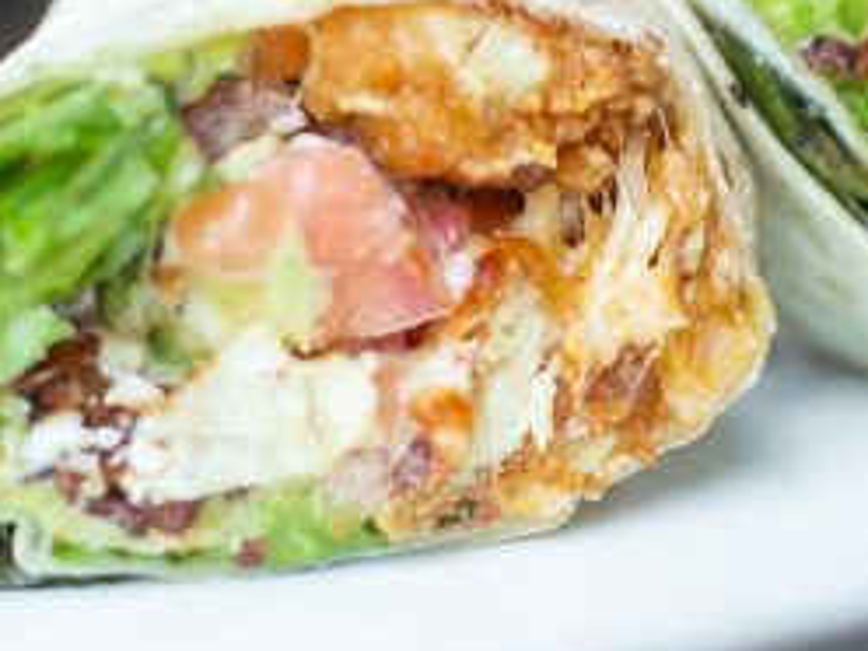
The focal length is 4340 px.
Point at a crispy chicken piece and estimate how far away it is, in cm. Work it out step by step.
Position in the image: (477, 92)
Opposite edges: (306, 68), (649, 117)
Span in pixels = √((649 − 306)² + (117 − 68)²) = 346 px
Real span ≈ 3.1 cm
Distance from the camera = focal length × real span ÷ span in pixels = 4340 × 3.1 ÷ 346 = 38.9 cm
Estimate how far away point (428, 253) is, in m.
0.392
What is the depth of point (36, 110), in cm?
37.7
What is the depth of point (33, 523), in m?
0.379
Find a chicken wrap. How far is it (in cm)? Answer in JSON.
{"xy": [267, 246], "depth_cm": 38.7}
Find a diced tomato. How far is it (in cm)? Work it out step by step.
Position in the image: (330, 236)
Opposite edges: (194, 201), (449, 299)
Span in pixels = √((449 − 194)² + (299 − 201)²) = 273 px
Real span ≈ 2.5 cm
Distance from the camera = focal length × real span ÷ span in pixels = 4340 × 2.5 ÷ 273 = 39.7 cm
